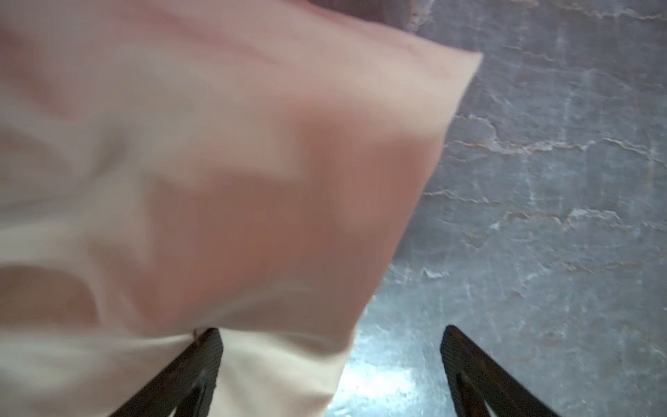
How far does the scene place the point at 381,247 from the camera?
12.1cm

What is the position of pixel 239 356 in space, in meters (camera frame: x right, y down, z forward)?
(-0.045, 0.068, 0.115)

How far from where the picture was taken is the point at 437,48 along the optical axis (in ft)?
0.39

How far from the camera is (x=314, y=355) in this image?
0.386ft

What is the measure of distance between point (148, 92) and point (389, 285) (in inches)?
5.54

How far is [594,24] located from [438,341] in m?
0.19

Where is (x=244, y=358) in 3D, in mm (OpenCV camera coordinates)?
(-43, 70, 115)

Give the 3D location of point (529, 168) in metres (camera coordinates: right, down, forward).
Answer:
(0.112, -0.021, 0.132)

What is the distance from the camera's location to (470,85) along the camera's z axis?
0.12 metres

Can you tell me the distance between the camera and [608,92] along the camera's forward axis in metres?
0.14

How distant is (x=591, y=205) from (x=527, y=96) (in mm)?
74

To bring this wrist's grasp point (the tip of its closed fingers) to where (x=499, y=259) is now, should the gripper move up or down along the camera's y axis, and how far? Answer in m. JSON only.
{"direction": "up", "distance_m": 0.023}

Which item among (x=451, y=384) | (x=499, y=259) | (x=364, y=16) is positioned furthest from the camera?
(x=499, y=259)

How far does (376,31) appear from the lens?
0.11 metres

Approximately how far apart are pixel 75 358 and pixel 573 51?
28.9cm

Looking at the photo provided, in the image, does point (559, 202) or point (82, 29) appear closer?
point (82, 29)

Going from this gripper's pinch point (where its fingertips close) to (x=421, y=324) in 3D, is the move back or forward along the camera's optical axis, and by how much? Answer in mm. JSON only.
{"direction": "forward", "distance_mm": 36}

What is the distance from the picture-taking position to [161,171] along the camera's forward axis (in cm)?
10.4

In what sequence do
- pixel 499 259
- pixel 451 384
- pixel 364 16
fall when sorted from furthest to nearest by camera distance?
pixel 499 259
pixel 364 16
pixel 451 384

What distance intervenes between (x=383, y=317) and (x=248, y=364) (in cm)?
7.2

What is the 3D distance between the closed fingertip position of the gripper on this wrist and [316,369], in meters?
0.04

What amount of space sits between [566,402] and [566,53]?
0.20 m

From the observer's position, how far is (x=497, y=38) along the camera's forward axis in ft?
0.40

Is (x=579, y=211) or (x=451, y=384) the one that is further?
(x=579, y=211)

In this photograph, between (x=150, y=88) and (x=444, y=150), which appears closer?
(x=150, y=88)

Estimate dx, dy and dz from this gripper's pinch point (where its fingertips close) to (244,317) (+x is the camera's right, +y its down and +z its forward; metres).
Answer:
(-0.040, -0.002, 0.018)

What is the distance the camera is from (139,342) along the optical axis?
0.352 feet
